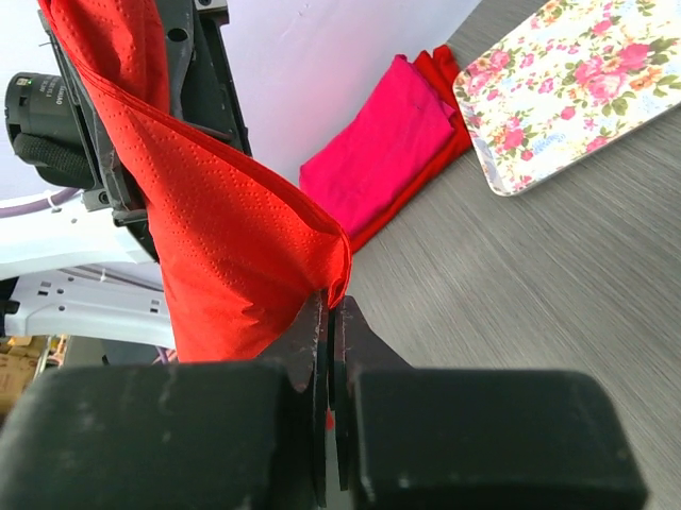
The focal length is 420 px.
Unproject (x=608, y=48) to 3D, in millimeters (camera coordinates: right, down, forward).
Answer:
(262, -203, 406)

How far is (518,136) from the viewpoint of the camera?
448 mm

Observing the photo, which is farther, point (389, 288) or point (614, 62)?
point (389, 288)

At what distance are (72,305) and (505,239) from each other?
1.445ft

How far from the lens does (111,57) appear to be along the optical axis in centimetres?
11.6

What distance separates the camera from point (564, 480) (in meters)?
0.029

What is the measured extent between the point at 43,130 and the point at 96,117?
0.091m

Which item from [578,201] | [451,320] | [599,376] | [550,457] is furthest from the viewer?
[451,320]

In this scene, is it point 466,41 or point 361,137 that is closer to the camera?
point 466,41

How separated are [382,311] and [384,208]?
13.5 centimetres

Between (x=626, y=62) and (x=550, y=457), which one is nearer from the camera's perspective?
(x=550, y=457)

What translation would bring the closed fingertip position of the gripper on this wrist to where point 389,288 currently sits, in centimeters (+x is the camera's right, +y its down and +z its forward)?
(6.1, 2.4, 36.3)

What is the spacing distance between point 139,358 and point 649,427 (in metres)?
0.898

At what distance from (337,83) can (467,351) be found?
0.463 metres

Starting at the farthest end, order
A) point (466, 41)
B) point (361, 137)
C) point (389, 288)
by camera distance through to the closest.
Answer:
1. point (361, 137)
2. point (466, 41)
3. point (389, 288)

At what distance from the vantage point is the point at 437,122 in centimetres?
50.5

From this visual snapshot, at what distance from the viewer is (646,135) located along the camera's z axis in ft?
1.168

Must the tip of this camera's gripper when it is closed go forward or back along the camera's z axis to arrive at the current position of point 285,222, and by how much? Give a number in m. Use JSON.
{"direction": "back", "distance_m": 0.022}

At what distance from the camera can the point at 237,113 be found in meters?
0.205

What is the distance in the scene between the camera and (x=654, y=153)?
346 millimetres

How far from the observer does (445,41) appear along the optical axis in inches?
23.75

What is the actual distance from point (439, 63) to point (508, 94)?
12.7cm

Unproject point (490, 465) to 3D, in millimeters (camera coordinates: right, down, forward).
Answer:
(11, 15, 29)

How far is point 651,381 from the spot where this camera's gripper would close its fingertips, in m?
0.278

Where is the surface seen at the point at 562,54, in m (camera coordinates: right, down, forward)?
(0.236, -0.215, 0.442)

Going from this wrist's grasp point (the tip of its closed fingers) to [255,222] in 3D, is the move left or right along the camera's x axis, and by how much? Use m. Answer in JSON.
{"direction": "left", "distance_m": 0.024}

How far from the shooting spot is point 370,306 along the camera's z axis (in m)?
0.524
